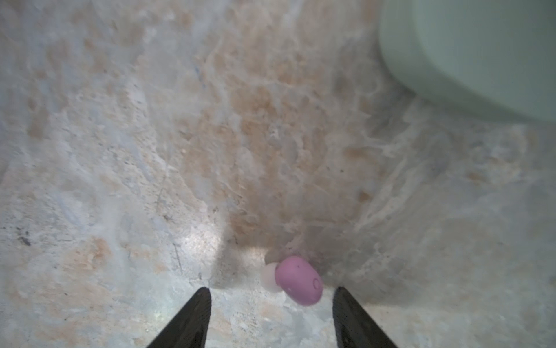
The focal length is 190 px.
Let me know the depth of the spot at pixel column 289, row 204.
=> Approx. 8.5cm.
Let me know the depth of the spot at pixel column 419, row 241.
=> Approx. 8.4cm.
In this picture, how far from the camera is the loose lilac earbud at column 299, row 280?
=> Approx. 8.3cm.
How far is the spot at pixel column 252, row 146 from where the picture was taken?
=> Approx. 8.0cm.
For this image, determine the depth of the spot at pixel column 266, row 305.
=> Approx. 10.3cm.
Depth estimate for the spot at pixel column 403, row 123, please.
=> Approx. 7.1cm.
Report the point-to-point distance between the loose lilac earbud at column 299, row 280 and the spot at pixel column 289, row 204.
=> Approx. 3.0cm.
